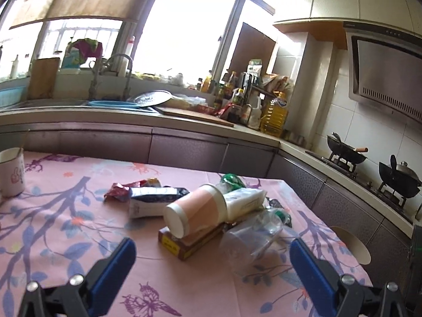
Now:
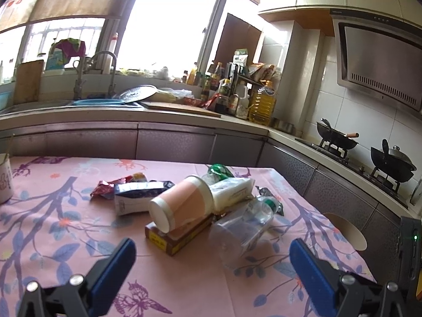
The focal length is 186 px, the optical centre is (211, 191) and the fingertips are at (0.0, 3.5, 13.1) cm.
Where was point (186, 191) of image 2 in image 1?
[202, 199]
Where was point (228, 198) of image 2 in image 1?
[241, 207]
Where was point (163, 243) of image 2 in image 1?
[176, 248]
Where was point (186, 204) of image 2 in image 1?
[201, 211]
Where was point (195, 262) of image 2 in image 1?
[205, 268]
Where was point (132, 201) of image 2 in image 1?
[146, 205]
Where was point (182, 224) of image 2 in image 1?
[196, 230]
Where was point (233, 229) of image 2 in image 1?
[244, 237]
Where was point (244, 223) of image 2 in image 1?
[254, 233]
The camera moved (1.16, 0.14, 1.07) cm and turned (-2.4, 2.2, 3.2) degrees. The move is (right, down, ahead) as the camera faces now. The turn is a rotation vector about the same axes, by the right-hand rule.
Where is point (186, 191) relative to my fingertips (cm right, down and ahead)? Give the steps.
Same point in image 1: (202, 199)
Lens distortion: small
With the camera's turn undone = (202, 199) rotated by (2.4, -2.2, -3.2) degrees = (195, 192)
Shift in x = 195 - 186 = 9 px, too small to triangulate
Depth by eye ≈ 27.2 cm
Right of the camera = (x - centre x) × depth / focal length = (186 - 211) × 27.2 / 186 = -3.7 cm
Down from the camera = (y - centre y) × depth / focal length = (191 - 191) × 27.2 / 186 = 0.0 cm
From the fingertips = (right, down, depth) - fingertips = (-3.7, 0.0, 27.2) - (0.0, 3.5, 13.1) = (-3.7, -3.5, 14.1) cm
If I closed now, would that point be between the fingertips? no
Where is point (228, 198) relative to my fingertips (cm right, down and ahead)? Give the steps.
Same point in image 1: (241, 207)
Lens distortion: small
With the camera's turn undone = (241, 207) rotated by (2.4, -2.2, -3.2) degrees = (234, 198)
Shift in x = 234 - 228 = 6 px, too small to triangulate
Depth by eye ≈ 31.0 cm
Right of the camera = (x - centre x) × depth / focal length = (228 - 211) × 31.0 / 186 = 2.8 cm
Down from the camera = (y - centre y) × depth / focal length = (198 - 191) × 31.0 / 186 = 1.2 cm
From the fingertips = (right, down, depth) - fingertips = (2.8, 1.2, 31.0) - (0.0, 3.5, 13.1) = (2.8, -2.3, 17.9) cm
If I closed now, would that point be between the fingertips? no
